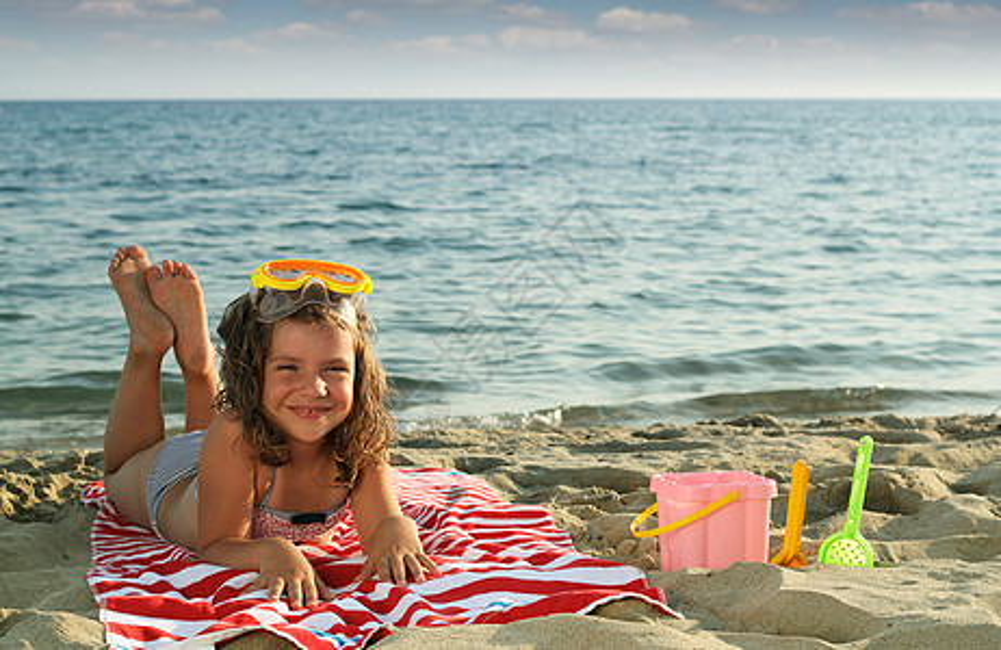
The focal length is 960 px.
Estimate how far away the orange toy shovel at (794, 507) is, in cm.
284.2
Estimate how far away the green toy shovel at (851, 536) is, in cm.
287.1
